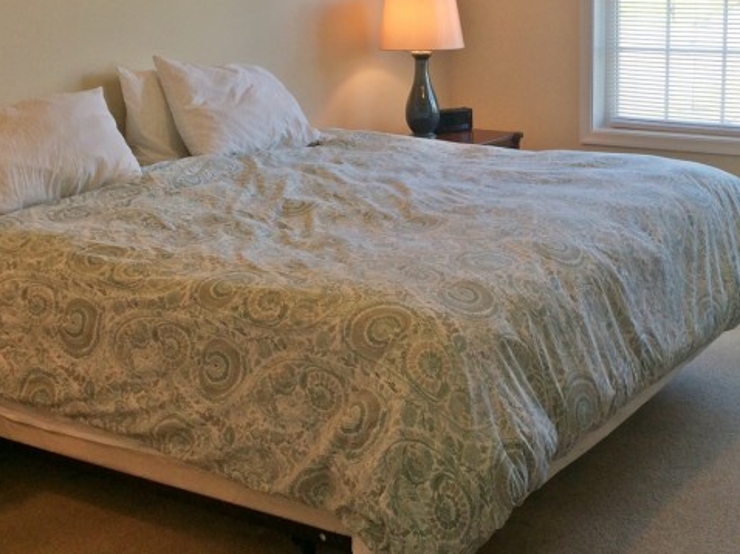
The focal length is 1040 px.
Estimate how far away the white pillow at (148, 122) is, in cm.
361.9
